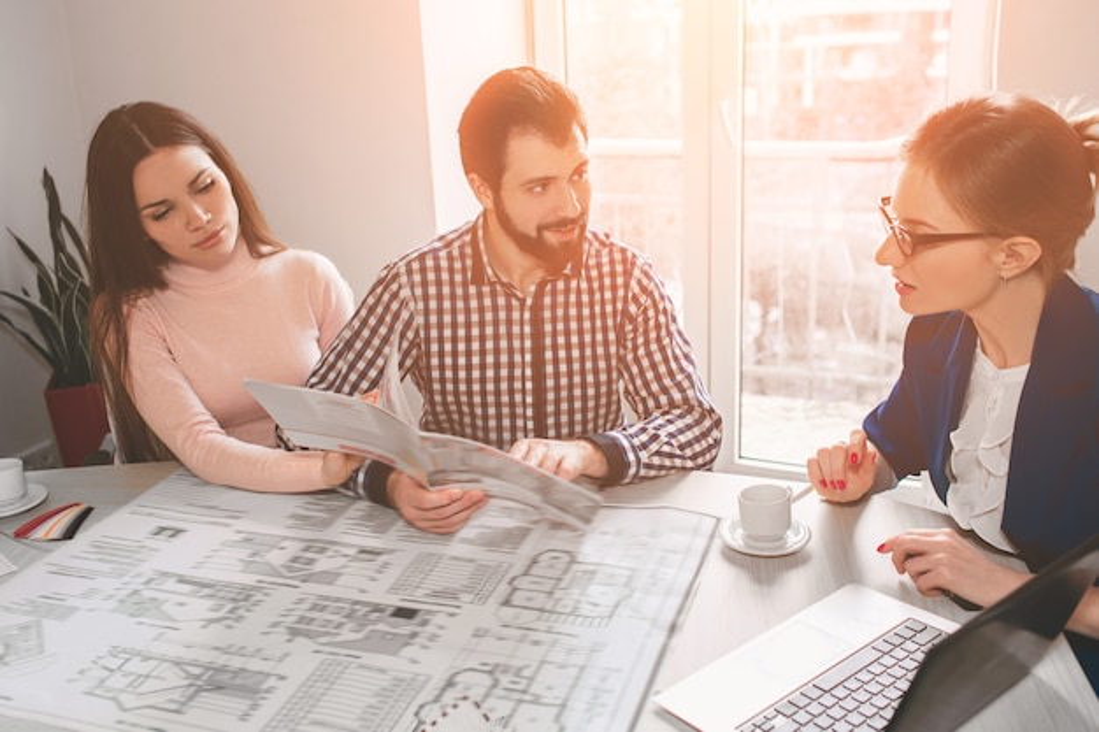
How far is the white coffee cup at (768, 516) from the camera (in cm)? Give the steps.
Edges: (765, 483), (765, 542)
True span ≈ 7.2 cm
Span in pixels = 542 - 483 = 59 px
Focal length ≈ 1040 px
Depth = focal length × true span / span in pixels = 1040 × 7.2 / 59 = 126.9 cm
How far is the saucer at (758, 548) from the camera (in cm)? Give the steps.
Edges: (720, 536), (810, 539)
True span ≈ 11.0 cm
Span in pixels = √((810 - 720)² + (539 - 536)²) = 90 px
Depth = focal length × true span / span in pixels = 1040 × 11.0 / 90 = 127.1 cm
